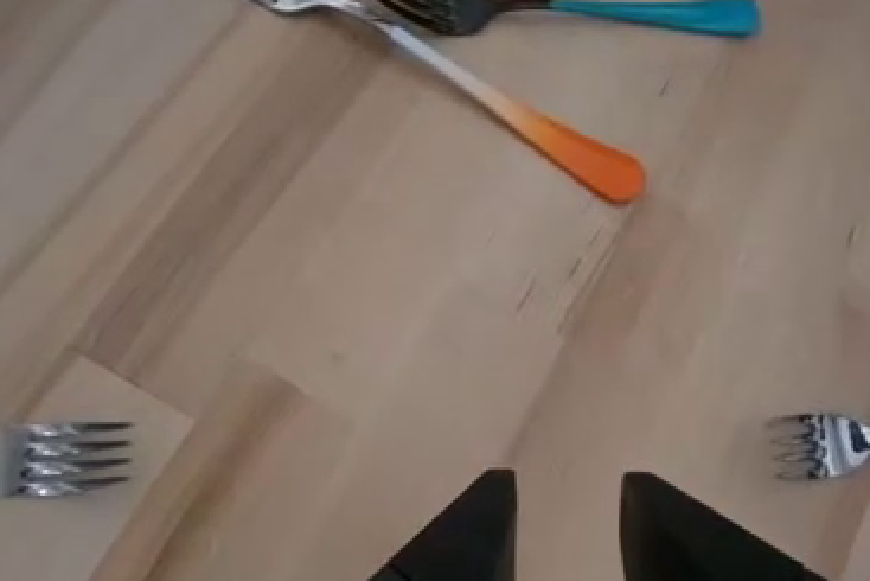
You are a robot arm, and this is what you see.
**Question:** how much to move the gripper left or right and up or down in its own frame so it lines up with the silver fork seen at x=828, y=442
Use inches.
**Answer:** Shift 4.5in to the right and 2.8in down.

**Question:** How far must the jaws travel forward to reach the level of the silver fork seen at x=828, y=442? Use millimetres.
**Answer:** That'd be 179mm.

